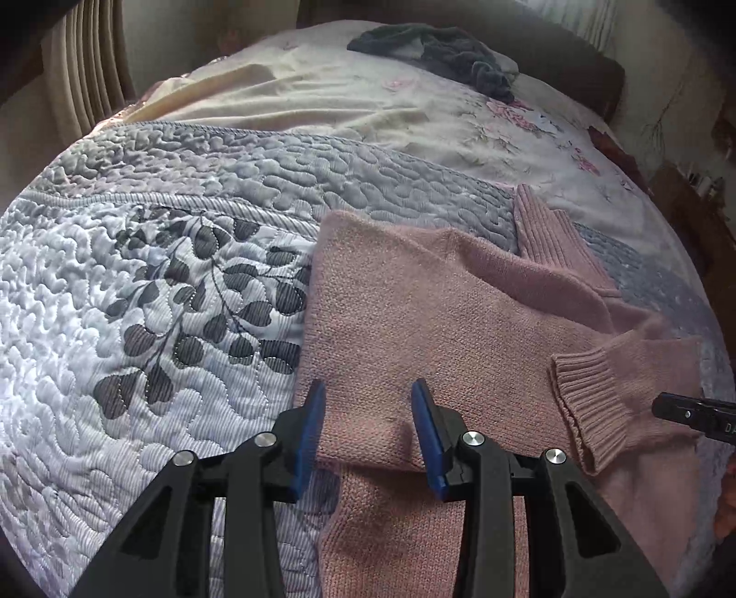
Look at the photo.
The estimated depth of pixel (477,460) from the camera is 69 mm.
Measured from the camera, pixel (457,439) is 79 mm away.
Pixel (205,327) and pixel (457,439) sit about 141 mm from each other.
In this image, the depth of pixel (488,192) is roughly 300 mm.
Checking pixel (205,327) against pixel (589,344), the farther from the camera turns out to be pixel (589,344).
